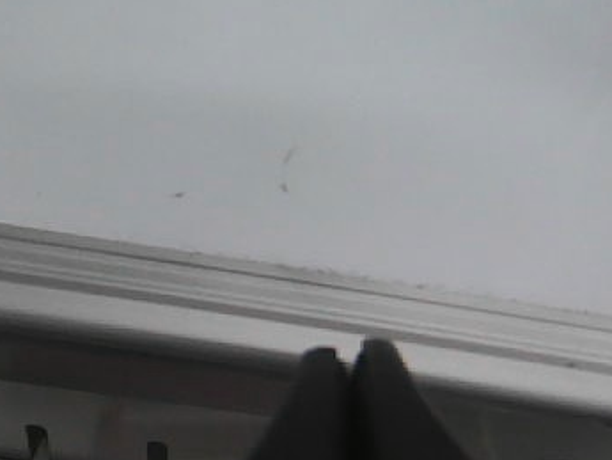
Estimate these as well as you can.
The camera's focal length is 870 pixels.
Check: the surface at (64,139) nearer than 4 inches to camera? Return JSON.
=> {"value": false}
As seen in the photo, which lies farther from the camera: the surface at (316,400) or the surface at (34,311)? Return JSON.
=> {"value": "surface at (34,311)"}
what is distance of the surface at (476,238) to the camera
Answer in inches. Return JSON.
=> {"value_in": 7.4}
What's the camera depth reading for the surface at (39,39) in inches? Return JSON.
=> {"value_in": 7.6}
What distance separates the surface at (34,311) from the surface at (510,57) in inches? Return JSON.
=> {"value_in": 4.5}
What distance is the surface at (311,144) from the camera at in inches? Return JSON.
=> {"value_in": 7.5}
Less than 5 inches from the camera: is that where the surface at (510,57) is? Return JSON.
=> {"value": false}
